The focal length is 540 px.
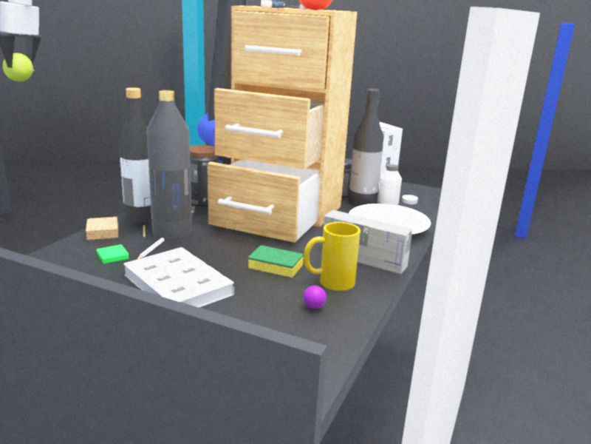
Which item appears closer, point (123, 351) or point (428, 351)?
point (428, 351)

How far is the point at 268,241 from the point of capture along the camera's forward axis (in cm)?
120.1

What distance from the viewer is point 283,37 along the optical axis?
1.160m

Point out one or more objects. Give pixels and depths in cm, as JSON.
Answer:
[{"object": "box", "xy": [102, 228], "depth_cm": 117.0}, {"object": "bottle", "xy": [135, 162], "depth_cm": 121.1}, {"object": "plate", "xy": [394, 216], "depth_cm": 136.6}]

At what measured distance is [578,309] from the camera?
2326mm

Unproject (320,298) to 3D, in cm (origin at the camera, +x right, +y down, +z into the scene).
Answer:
(4.4, 13.1, 92.7)

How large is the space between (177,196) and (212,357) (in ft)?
1.883

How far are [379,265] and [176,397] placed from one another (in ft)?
1.748

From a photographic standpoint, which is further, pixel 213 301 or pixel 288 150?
pixel 288 150

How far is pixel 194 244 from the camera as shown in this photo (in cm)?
116.8

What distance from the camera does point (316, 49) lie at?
1.141 metres

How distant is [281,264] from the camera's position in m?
1.045

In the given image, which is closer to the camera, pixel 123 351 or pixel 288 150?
pixel 123 351

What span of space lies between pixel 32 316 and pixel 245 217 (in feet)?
1.732

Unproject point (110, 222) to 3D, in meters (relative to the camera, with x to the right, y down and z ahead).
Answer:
(-0.412, 0.001, 1.203)

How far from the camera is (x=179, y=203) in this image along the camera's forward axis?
3.837ft

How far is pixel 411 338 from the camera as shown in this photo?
206.3cm

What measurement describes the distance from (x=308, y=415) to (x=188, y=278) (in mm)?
429
